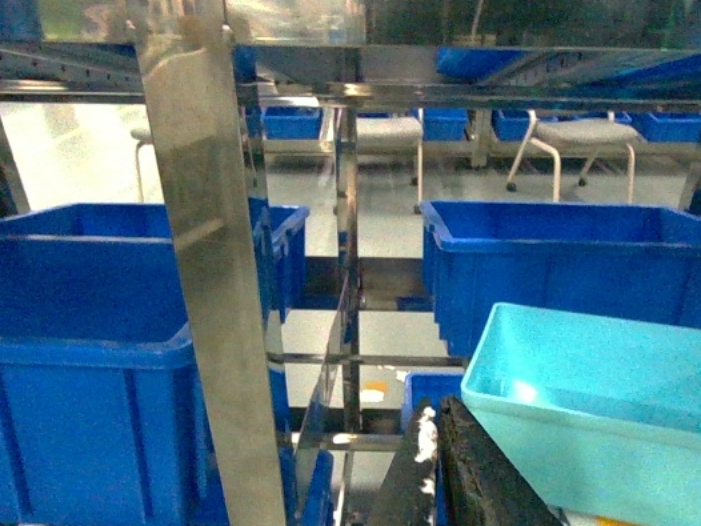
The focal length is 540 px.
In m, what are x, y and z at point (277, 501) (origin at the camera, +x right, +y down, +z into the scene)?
(-0.044, 0.147, 0.324)

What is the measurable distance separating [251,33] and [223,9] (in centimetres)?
1.2

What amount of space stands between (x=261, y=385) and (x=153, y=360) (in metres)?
0.128

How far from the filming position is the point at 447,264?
28.61 inches

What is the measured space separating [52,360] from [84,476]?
0.351 feet

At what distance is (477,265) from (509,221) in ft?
1.195

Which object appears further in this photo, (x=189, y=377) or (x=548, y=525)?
(x=189, y=377)

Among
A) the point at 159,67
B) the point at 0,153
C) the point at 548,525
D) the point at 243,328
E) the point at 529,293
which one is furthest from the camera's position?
the point at 0,153

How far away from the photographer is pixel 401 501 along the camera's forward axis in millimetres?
70

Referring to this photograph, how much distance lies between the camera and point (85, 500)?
0.429 metres

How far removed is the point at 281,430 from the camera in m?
0.324

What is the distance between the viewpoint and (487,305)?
72.9 centimetres

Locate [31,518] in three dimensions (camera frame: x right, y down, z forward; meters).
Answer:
(-0.258, 0.208, 0.439)

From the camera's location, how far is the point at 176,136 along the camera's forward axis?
22.5 centimetres

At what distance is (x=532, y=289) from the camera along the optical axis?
72.0cm

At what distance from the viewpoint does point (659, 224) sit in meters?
1.002

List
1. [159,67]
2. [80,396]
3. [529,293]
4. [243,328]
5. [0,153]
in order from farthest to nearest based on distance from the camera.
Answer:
[0,153] → [529,293] → [80,396] → [243,328] → [159,67]

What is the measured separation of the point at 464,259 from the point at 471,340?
0.397ft

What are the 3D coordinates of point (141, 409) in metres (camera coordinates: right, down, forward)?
(-0.153, 0.109, 0.400)

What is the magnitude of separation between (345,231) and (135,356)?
71.1 cm

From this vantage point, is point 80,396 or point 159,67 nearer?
point 159,67

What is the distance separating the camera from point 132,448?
1.331ft

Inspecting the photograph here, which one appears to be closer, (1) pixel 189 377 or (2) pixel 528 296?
(1) pixel 189 377
